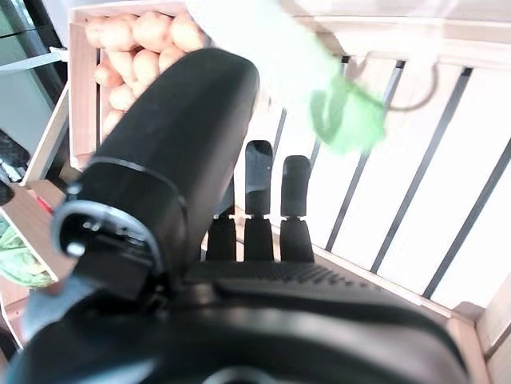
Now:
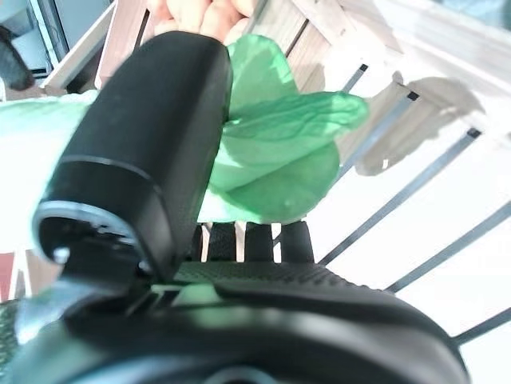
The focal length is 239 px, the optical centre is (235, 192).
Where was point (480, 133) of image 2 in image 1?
[399, 61]
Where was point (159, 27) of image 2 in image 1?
[112, 96]
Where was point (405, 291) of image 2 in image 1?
[410, 201]
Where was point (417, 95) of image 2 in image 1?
[344, 57]
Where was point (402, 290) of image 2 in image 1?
[408, 201]
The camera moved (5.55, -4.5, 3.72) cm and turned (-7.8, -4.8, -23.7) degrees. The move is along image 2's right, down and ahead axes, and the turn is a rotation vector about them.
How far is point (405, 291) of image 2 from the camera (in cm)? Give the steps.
Same point in image 1: (410, 201)
Lens distortion: small
Without the rotation = (410, 201) rotated by (7.8, 4.8, 23.7) degrees = (426, 246)
Parallax in y = 246 − 291 = -45 px
Pixels from centre = 246 − 192 = 54 px
Depth = (focal length × move down − pixels from centre × move ahead) ÷ parallax = (239 × (-4.5) − 54 × 3.72) ÷ (-45) = (-1075.5 − 200.88) ÷ (-45) = -1276.38 ÷ (-45) = 28.4 cm
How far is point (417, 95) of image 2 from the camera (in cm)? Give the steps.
Same point in image 1: (344, 57)
Lens distortion: small
Without the rotation = (344, 57) rotated by (7.8, 4.8, 23.7) degrees = (438, 72)
Parallax in y = 72 − 95 = -23 px
Pixels from centre = 72 − 192 = -120 px
Depth = (focal length × move down − pixels from centre × move ahead) ÷ parallax = (239 × (-4.5) − (-120) × 3.72) ÷ (-23) = (-1075.5 − (-446.4)) ÷ (-23) = -629.1 ÷ (-23) = 27.4 cm
